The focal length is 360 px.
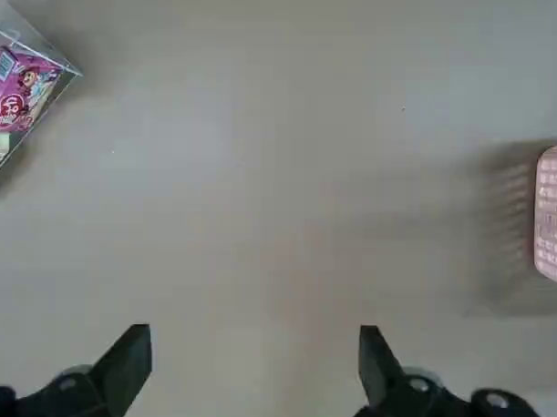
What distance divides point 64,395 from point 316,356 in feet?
2.116

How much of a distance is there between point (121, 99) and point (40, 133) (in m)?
0.160

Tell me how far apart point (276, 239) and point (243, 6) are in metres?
0.398

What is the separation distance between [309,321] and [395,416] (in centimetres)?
61.1

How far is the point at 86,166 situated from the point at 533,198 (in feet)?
2.627

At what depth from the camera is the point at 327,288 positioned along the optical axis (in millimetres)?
656

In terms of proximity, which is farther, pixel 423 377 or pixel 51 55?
pixel 51 55

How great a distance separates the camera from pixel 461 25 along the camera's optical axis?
58.9 centimetres

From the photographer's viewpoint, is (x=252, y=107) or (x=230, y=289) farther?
(x=230, y=289)

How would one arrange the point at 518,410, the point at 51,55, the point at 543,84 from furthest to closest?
the point at 543,84 > the point at 51,55 > the point at 518,410

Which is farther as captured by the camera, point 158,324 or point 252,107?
point 158,324

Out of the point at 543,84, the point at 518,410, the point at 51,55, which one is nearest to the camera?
the point at 518,410

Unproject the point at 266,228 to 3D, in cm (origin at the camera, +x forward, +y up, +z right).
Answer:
(64.2, -3.8, -2.1)

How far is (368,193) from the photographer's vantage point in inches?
24.82

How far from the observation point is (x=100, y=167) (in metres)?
0.630

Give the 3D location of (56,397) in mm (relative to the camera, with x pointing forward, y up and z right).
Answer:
(90, -49, -58)

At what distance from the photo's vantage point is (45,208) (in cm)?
64.1

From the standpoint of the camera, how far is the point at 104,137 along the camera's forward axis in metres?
0.622

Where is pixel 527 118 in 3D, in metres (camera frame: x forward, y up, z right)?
(0.608, 0.154, 0.427)

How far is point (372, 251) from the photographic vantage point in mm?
645

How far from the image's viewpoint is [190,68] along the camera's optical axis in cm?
60.4

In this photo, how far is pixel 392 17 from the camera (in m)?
0.588

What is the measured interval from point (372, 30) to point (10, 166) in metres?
0.678
